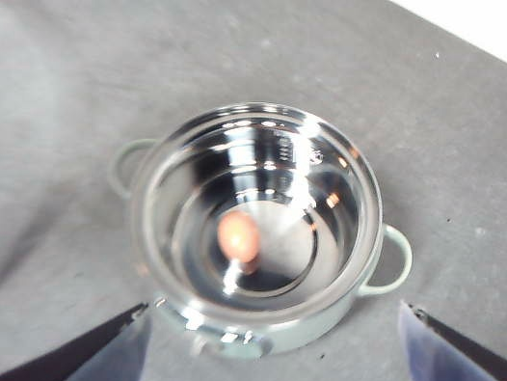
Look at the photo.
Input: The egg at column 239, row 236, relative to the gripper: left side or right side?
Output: left
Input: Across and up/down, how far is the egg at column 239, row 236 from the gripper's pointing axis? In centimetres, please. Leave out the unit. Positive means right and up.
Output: (-4.5, -9.4)
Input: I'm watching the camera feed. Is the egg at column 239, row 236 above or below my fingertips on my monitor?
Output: above
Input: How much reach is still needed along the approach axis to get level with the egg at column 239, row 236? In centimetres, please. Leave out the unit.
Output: 29.4
